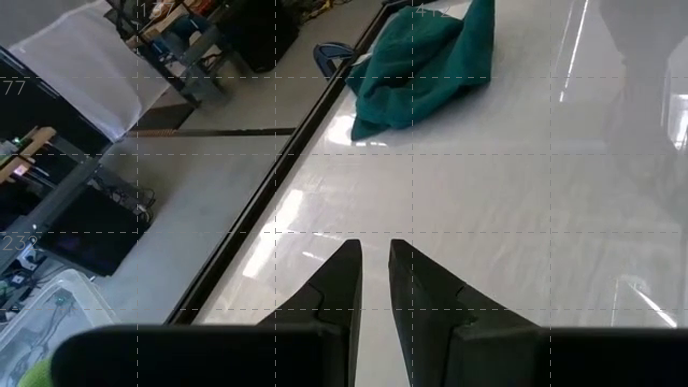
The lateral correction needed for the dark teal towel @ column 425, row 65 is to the right.
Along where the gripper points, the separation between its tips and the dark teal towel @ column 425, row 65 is 40 centimetres.
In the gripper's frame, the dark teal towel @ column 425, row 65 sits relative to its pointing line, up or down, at 6 centimetres up.
